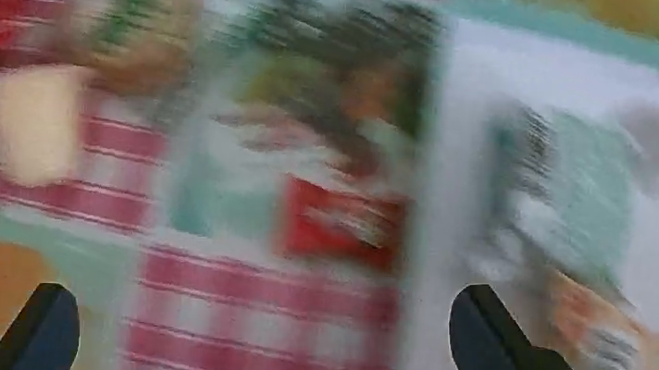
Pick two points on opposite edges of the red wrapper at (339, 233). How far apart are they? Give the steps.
Physical size ≈ 2.2 cm
Edge pixels: (336, 257), (346, 191)
Size in the image = √((346 - 336)² + (257 - 191)²) = 67 px
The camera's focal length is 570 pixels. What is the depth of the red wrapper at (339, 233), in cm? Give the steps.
Distance = focal length × physical size / size in the image = 570 × 2.2 / 67 = 18.7 cm
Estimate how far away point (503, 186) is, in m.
0.18
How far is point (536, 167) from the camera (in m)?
0.17
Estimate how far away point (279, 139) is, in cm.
20.9
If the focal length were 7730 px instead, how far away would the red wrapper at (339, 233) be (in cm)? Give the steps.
Distance = focal length × physical size / size in the image = 7730 × 2.2 / 67 = 253.8 cm
